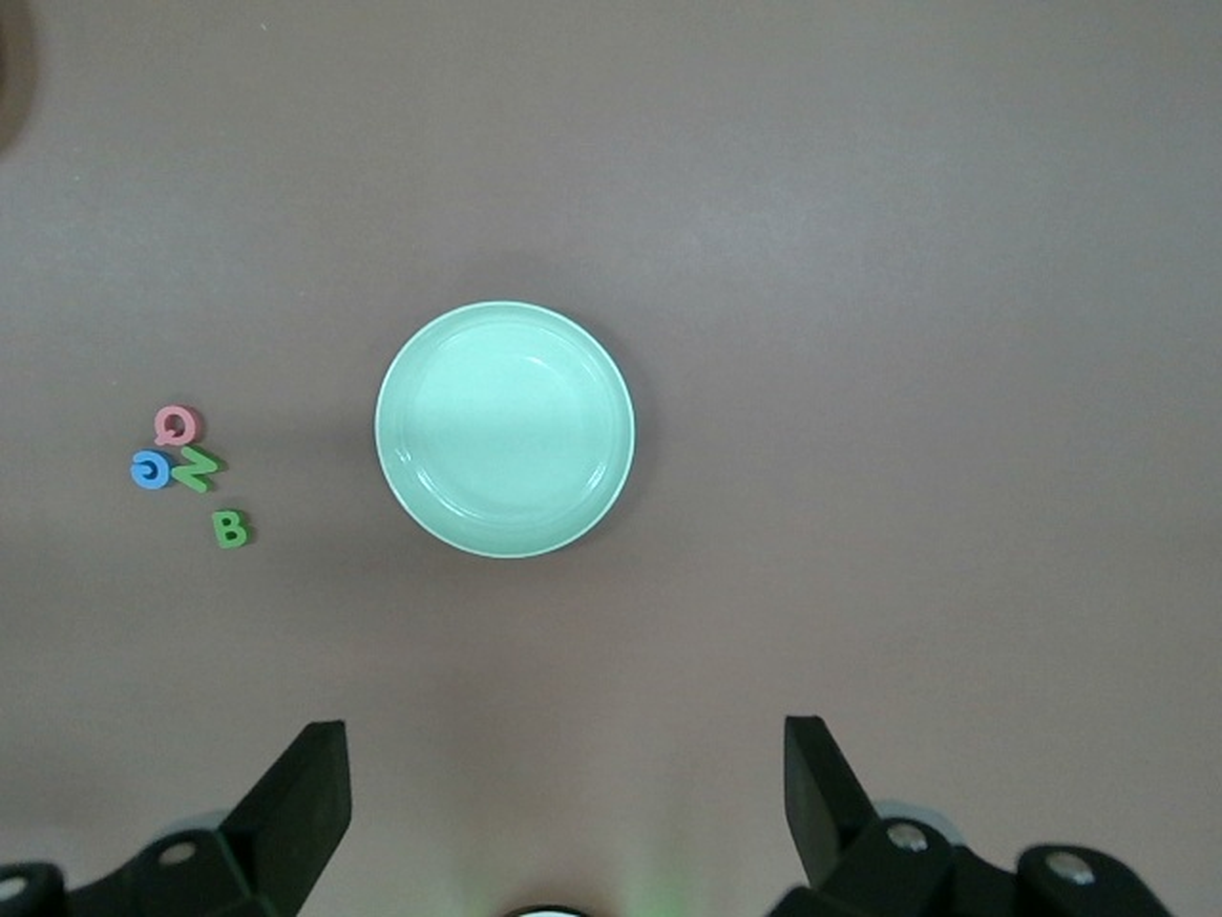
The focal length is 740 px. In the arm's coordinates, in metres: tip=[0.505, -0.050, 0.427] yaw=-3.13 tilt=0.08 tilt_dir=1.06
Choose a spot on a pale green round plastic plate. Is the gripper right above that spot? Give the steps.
Pale green round plastic plate: at (503, 421)
Going straight down, the gripper lands at: (616, 441)
Gap right in the picture: about -0.089 m
Gap up in the picture: about 0.015 m
Picture right, in the arm's axes = (cos(yaw), sin(yaw)) = (cos(-3.13), sin(-3.13)) = (-1.000, -0.012)
Picture up, in the arm's axes = (-sin(yaw), cos(yaw)) = (0.012, -1.000)
Move = gap right * picture right + gap up * picture up = -0.089 * (-1.000, -0.012) + 0.015 * (0.012, -1.000) = (0.089, -0.014) m
Goal = tip + move = (0.505, -0.050) + (0.089, -0.014) = (0.594, -0.064) m
Distance to move = sqrt(0.089^2 + (-0.014)^2) = 0.090 m
Lined up (within 0.02 m)? 0.090 >= 0.02, so no
